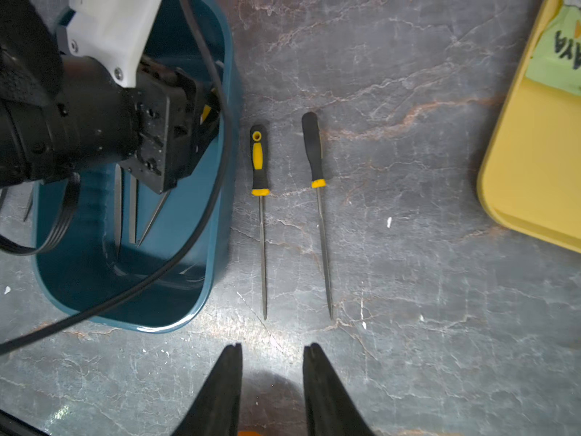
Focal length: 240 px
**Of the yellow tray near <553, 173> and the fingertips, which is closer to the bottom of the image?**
the fingertips

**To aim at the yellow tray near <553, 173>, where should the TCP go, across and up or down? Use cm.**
right 21.9 cm and up 3.1 cm

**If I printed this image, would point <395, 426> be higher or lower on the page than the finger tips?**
lower

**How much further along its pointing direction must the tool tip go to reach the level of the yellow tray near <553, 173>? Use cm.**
12.4 cm

